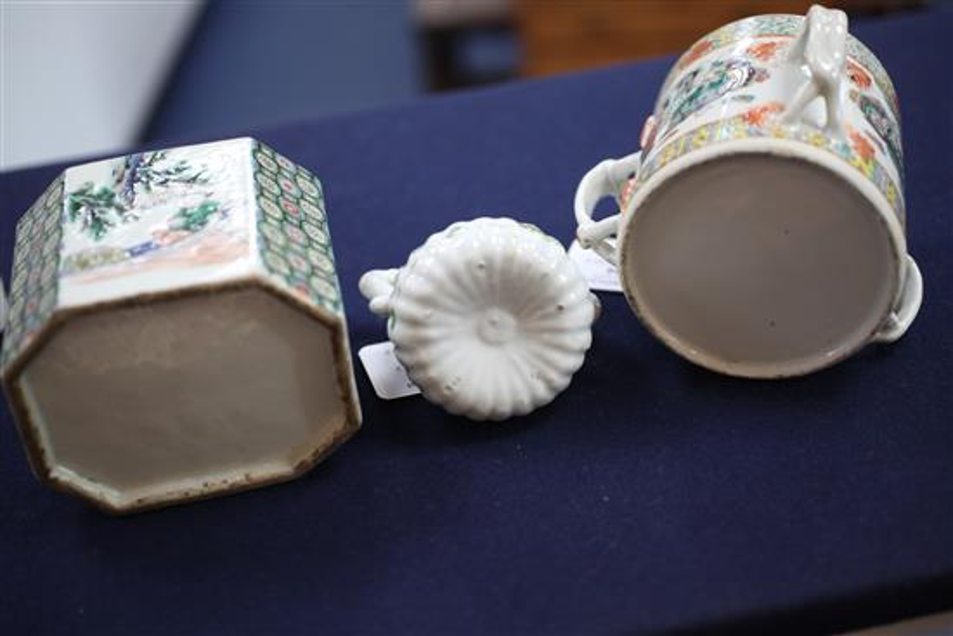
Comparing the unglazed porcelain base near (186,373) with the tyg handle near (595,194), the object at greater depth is the tyg handle.
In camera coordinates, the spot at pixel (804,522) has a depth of 738 mm.
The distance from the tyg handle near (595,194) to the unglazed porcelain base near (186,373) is 219 mm.
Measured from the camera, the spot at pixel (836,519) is 737 mm away.
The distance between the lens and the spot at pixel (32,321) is 711 mm.
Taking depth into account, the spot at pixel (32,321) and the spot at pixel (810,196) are 300 mm apart.
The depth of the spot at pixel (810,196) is 735 mm.
